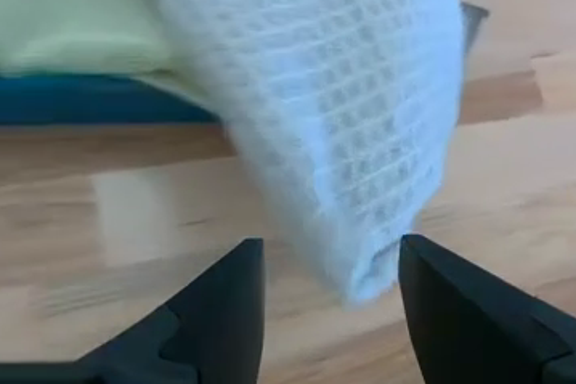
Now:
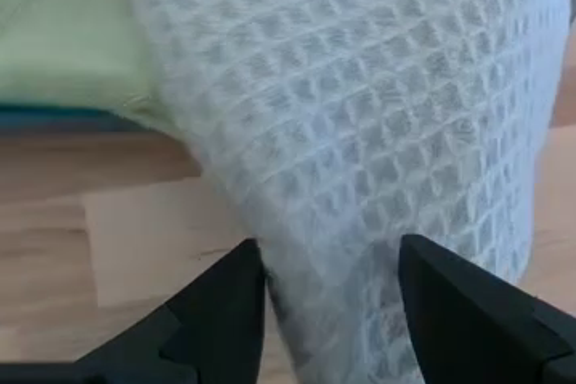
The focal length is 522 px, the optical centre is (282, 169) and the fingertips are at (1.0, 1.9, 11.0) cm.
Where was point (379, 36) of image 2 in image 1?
[340, 33]
